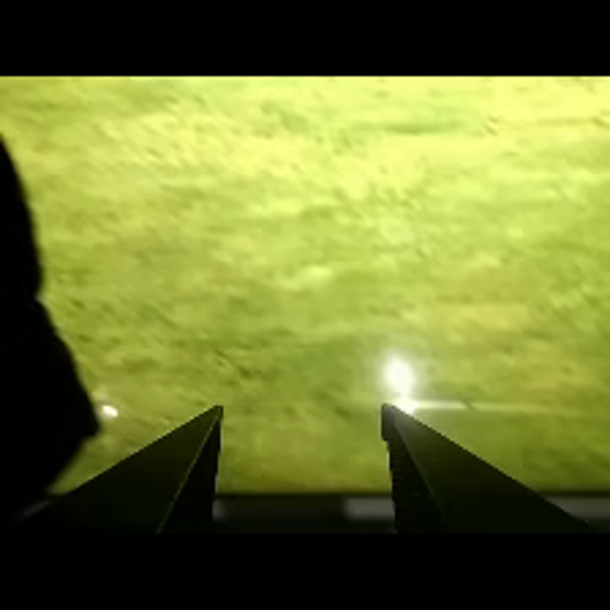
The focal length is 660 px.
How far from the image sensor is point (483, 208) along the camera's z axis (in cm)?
24.4

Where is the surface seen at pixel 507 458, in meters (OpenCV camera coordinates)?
(0.098, 0.063, 0.287)

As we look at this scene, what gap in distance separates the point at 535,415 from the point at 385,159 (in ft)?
0.41

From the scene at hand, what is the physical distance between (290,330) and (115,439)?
103 mm

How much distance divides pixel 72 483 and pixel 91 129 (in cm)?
17.3

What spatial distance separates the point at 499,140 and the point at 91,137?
15.2cm

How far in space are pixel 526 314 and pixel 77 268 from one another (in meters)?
0.18

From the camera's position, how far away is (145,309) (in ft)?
0.91

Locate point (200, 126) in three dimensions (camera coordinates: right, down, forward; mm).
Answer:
(-31, -71, 245)

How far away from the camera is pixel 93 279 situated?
27.5 centimetres

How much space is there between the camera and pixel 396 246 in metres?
0.25

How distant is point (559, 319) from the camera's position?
0.26 m

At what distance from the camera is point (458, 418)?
28.1 centimetres

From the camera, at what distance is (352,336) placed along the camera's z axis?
27.1cm

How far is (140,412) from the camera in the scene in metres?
0.30

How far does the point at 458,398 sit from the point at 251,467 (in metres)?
0.10

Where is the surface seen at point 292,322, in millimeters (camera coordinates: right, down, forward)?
(4, 3, 272)

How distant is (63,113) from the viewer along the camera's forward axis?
0.817 ft
